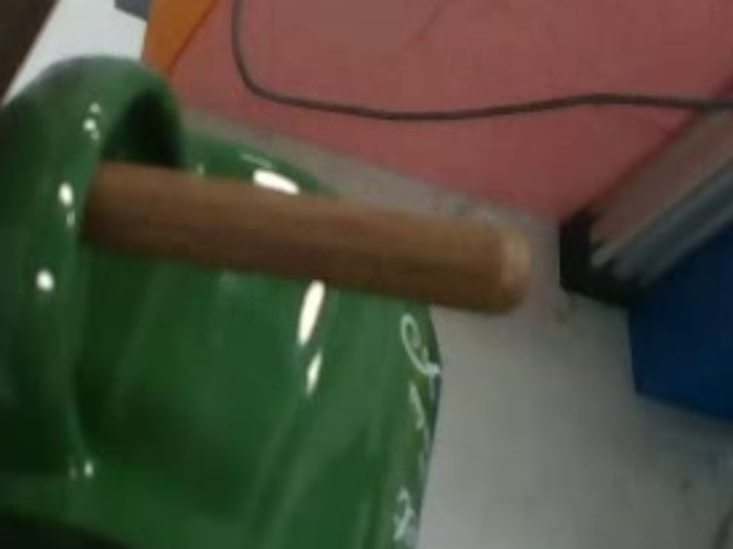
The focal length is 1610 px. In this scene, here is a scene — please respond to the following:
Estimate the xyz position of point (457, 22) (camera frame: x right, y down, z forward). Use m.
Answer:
(0.071, -0.198, 1.280)

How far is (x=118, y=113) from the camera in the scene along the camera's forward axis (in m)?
0.181

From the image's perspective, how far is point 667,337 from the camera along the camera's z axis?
144.5 centimetres

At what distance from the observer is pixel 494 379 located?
1.384 m

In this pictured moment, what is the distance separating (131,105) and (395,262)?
4.1cm

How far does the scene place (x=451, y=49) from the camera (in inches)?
51.41

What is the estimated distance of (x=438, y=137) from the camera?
141.2 cm

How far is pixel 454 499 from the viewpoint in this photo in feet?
4.253

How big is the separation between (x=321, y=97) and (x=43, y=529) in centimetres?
120.8

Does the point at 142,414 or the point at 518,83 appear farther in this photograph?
the point at 518,83

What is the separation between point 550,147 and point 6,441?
50.04 inches

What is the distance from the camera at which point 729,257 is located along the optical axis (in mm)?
1393

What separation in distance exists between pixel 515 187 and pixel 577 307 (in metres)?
0.122

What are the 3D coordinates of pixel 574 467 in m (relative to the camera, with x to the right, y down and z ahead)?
(0.176, 0.165, 1.379)

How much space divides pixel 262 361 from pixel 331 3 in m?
1.095

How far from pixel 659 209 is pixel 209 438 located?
124.2cm

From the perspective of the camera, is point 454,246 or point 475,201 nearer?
point 454,246

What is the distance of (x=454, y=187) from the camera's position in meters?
1.470

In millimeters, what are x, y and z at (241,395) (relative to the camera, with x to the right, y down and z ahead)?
(-15, 14, 190)

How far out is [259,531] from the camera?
18.3 cm
